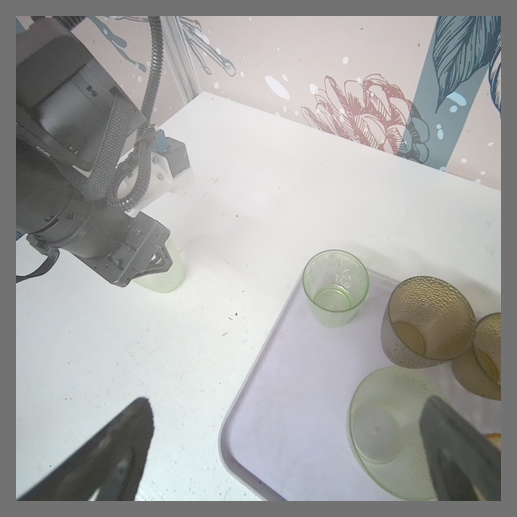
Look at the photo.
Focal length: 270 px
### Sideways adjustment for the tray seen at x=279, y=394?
Left by 0.7 centimetres

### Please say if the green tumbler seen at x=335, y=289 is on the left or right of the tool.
Right

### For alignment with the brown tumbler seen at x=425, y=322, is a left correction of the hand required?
No

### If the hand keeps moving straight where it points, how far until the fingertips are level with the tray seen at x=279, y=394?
15.6 centimetres

